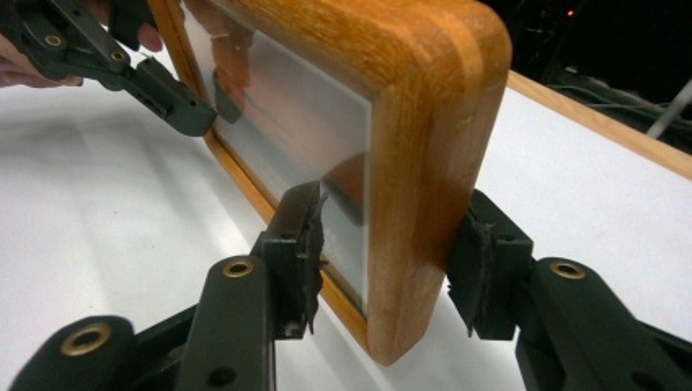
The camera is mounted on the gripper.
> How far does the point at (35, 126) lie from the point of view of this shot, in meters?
In this image, the depth of the point at (35, 126) is roughly 0.270 m.
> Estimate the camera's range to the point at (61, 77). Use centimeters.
The estimated depth of the point at (61, 77) from the camera is 15.6 cm.
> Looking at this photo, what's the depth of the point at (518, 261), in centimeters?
The point at (518, 261) has a depth from the camera of 7.0 cm.
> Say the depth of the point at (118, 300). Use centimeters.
In this image, the depth of the point at (118, 300) is roughly 17.7 cm.
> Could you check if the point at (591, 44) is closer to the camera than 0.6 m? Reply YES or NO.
NO
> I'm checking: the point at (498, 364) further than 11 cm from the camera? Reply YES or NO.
YES
